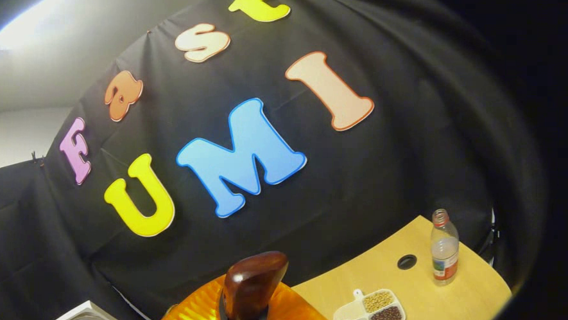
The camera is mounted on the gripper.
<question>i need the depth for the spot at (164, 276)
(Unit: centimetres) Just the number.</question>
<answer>57.3</answer>
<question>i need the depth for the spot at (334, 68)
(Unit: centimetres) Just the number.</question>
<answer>61.7</answer>
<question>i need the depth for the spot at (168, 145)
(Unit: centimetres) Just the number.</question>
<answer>61.7</answer>
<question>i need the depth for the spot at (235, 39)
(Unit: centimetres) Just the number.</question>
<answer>65.1</answer>
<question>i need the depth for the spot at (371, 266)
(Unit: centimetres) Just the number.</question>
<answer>48.1</answer>
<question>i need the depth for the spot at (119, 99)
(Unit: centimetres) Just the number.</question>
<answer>64.5</answer>
